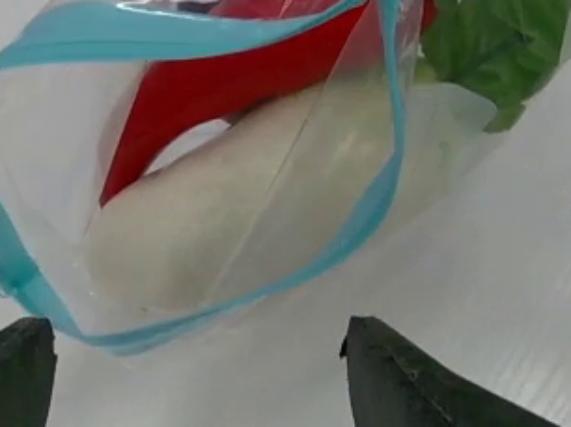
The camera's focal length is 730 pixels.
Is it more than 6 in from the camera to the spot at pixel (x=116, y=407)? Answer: Yes
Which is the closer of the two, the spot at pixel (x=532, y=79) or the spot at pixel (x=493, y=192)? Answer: The spot at pixel (x=532, y=79)
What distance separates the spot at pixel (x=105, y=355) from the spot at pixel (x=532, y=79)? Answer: 9.7 in
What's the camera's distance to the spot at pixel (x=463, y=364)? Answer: 14.5 in
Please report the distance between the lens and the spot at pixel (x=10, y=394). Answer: 4.6 in
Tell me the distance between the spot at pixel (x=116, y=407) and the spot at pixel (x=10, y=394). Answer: 9.6 in
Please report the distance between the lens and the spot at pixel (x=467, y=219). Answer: 15.4 in
